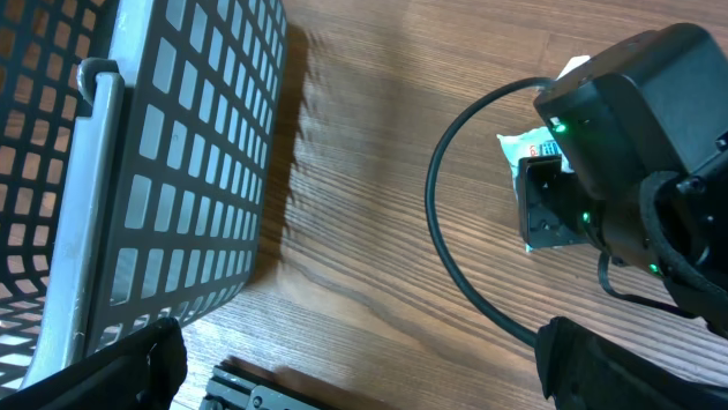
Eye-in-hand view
> Give the depth of pixel 365,43 relative to the camera.
Approximately 443 mm.
> Depth comparison between pixel 210,28 and pixel 449,14: which is farther?
Pixel 449,14.
> What distance is pixel 683,88 from the camera at?
Approximately 143 mm.
